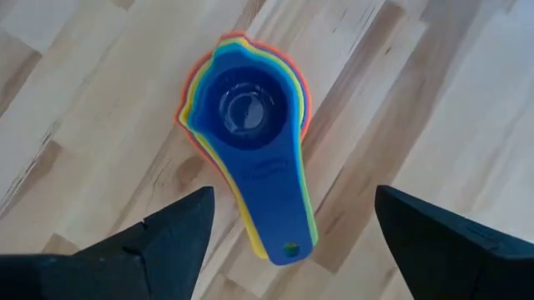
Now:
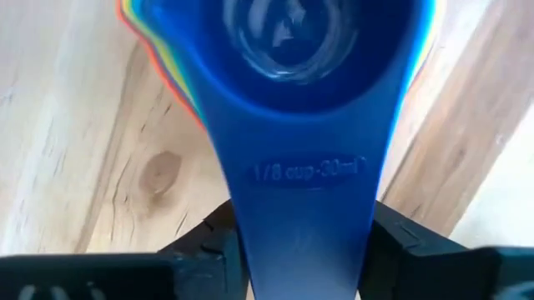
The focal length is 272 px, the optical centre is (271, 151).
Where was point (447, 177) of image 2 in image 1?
[362, 193]
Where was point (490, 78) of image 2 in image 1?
[385, 138]
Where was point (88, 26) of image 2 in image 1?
[165, 81]
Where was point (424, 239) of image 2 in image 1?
on the gripper
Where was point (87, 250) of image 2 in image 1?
[128, 216]
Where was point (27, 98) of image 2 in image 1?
[118, 115]
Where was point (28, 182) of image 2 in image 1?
[103, 166]
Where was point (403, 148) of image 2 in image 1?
[336, 172]
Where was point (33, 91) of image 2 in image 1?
[123, 111]
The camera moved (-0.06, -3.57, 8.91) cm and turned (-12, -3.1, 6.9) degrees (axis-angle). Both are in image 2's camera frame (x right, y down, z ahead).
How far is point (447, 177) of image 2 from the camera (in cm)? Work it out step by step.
In image 1: (362, 193)
Lens distortion: small
Without the rotation = (362, 193) rotated by (12, 3.1, -6.9) degrees = (379, 124)
Shift in x = 379 − 447 = -68 px
Pixels from centre = 379 − 271 = 108 px
Depth = (focal length × move right − pixels from centre × move ahead) ÷ shift = (272 × (-0.06) − 108 × 8.91) ÷ (-68) = (-16.32 − 962.28) ÷ (-68) = -978.6 ÷ (-68) = 14.4 cm
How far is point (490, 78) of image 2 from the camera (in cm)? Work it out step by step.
In image 1: (385, 138)
Lens distortion: small
Without the rotation = (385, 138) rotated by (12, 3.1, -6.9) degrees = (401, 63)
Shift in x = 401 − 490 = -89 px
Pixels from centre = 401 − 271 = 130 px
Depth = (focal length × move right − pixels from centre × move ahead) ÷ shift = (272 × (-0.06) − 130 × 8.91) ÷ (-89) = (-16.32 − 1158.3) ÷ (-89) = -1174.62 ÷ (-89) = 13.2 cm
